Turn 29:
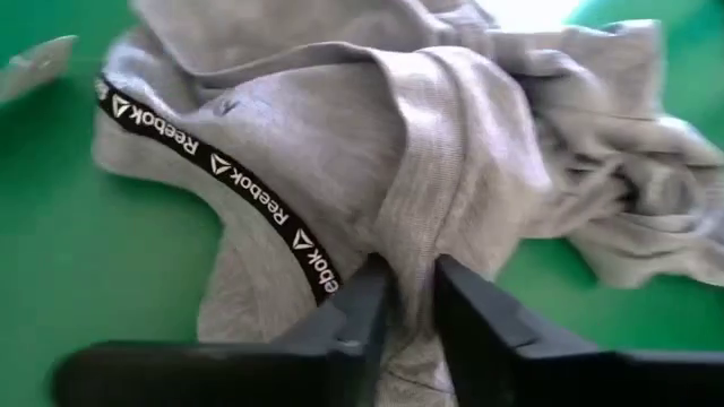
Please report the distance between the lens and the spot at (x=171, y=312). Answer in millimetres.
130
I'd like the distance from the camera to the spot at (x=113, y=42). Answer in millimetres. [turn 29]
147
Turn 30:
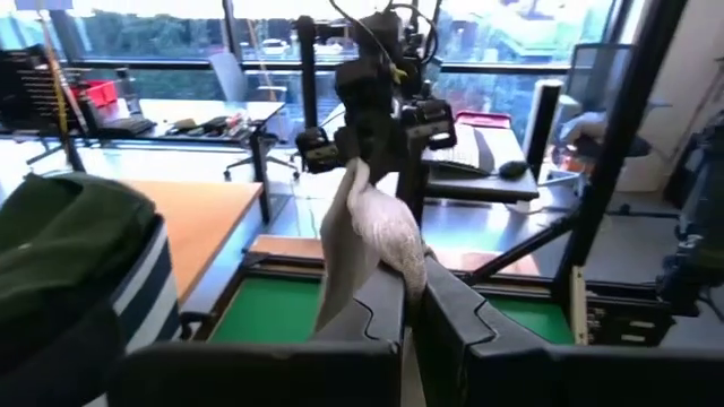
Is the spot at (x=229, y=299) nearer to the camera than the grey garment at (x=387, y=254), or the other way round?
grey garment at (x=387, y=254)
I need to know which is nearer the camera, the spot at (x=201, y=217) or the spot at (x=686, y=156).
spot at (x=201, y=217)
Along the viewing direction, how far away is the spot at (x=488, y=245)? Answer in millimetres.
2266
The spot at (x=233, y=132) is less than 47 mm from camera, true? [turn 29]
No
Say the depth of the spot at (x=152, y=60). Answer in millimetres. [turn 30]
3244
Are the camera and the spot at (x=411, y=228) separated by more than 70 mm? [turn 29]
Yes
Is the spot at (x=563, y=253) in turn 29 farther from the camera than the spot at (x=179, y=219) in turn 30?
No
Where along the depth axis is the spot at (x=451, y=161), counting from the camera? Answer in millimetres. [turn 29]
100
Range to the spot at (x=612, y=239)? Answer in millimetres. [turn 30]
2268
